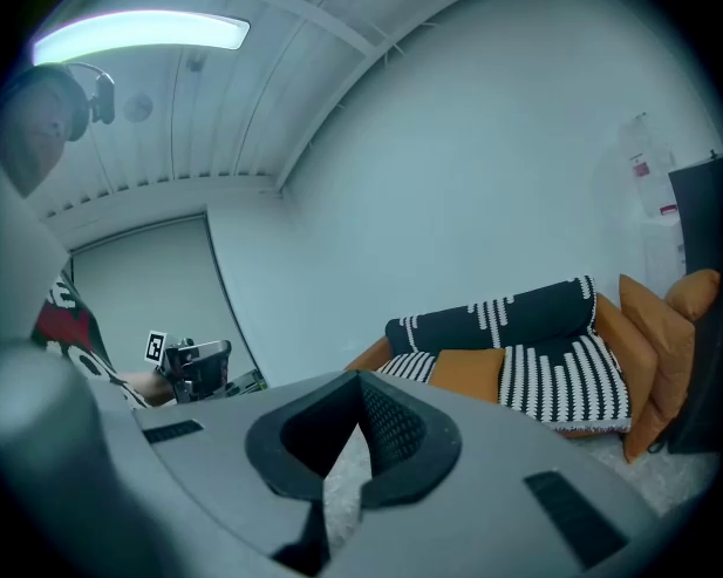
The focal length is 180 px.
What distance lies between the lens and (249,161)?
149.4 centimetres

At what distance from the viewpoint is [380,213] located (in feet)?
4.22

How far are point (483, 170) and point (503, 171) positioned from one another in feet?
0.37

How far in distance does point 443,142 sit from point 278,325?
2016 mm

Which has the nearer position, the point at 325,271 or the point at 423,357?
the point at 423,357

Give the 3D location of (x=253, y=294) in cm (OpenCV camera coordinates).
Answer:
(-105.6, 5.6, 157.8)

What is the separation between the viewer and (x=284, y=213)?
78.81 inches

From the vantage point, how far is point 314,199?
1715mm

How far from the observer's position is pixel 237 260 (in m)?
1.54

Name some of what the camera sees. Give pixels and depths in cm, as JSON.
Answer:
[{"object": "cushion", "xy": [468, 369], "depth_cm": 71.1}]

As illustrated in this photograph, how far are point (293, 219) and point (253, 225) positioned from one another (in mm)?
495

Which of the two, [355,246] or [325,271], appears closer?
[355,246]

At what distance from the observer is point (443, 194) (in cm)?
96.0

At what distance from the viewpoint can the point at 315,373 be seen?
176.5cm

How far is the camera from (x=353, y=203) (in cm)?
141.4

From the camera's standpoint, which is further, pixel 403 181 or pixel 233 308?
pixel 233 308

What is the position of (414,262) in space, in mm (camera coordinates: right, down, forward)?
(373, -191, 1214)

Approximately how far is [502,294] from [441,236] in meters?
0.52
